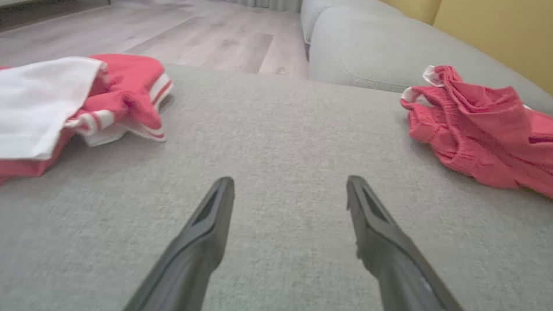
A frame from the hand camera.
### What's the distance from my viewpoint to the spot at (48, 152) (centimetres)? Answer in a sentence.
The range from the camera to the spot at (48, 152) is 18.7 centimetres.

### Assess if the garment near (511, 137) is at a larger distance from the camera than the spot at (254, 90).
No.

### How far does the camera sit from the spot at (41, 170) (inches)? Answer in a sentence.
Seen from the camera, the spot at (41, 170) lies at a depth of 7.9 inches.

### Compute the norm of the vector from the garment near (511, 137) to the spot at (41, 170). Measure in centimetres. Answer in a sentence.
The direct distance between the garment near (511, 137) and the spot at (41, 170) works out to 34.3 centimetres.

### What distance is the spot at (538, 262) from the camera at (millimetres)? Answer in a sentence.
From the viewpoint of this photo, the spot at (538, 262) is 174 millimetres away.

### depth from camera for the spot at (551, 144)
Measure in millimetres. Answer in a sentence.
The camera sees the spot at (551, 144) at a depth of 197 millimetres.

